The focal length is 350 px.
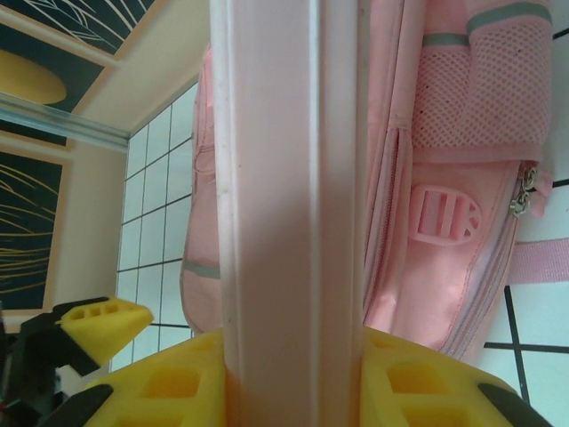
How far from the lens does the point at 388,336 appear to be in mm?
81

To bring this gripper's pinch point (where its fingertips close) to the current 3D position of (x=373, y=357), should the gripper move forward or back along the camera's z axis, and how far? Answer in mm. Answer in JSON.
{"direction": "back", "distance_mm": 21}

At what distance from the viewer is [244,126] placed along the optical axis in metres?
0.062

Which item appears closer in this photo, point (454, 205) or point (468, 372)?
point (468, 372)

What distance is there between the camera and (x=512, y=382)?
0.731 feet

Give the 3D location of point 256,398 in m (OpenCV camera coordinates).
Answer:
(-0.005, 0.034, 0.066)

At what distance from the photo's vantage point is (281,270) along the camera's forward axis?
0.064 meters

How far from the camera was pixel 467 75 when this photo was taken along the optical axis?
0.686 ft

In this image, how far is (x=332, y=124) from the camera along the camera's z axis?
61 millimetres

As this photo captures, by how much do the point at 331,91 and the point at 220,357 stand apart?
57mm

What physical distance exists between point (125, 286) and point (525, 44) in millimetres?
710

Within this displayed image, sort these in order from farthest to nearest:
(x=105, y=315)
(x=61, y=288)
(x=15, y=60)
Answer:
(x=61, y=288) → (x=15, y=60) → (x=105, y=315)

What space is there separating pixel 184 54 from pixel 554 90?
527 millimetres

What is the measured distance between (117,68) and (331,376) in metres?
0.699

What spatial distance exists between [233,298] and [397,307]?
0.165 metres

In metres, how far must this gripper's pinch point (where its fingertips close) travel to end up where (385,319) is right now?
0.127

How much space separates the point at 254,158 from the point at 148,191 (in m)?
0.672

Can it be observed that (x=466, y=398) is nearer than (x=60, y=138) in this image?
Yes

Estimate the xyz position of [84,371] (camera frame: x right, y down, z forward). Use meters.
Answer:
(-0.162, 0.125, 0.282)

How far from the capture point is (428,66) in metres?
0.218

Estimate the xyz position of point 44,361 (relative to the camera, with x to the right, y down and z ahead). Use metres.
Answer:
(-0.176, 0.106, 0.255)

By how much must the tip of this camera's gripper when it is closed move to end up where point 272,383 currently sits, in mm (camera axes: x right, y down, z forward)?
(-4, -3, -27)

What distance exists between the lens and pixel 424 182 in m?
0.218

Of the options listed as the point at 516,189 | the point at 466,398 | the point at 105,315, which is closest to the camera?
the point at 466,398

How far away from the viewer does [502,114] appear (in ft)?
0.631

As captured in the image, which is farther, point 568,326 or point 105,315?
point 105,315

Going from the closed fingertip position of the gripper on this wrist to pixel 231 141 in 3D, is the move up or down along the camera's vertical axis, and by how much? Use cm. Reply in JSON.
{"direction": "up", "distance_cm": 4.8}
